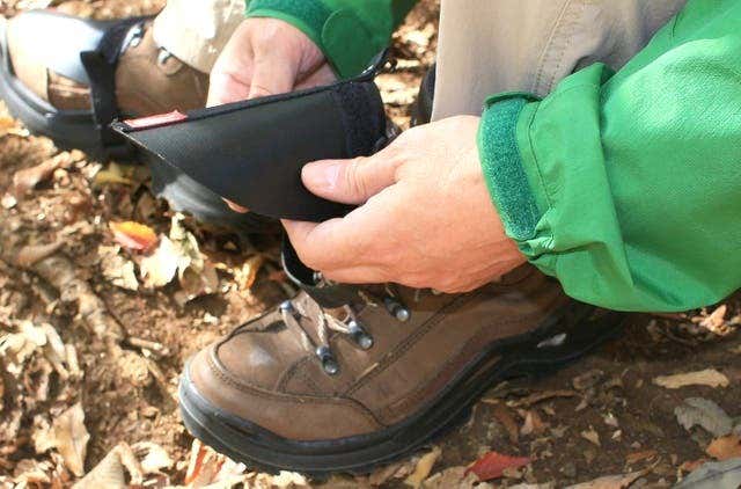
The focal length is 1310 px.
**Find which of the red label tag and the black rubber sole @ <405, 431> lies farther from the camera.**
black rubber sole

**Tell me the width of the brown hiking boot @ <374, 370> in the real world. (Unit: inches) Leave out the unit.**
5

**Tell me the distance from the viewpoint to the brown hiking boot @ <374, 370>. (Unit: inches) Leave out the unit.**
34

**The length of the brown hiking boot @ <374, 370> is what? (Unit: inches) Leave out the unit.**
11

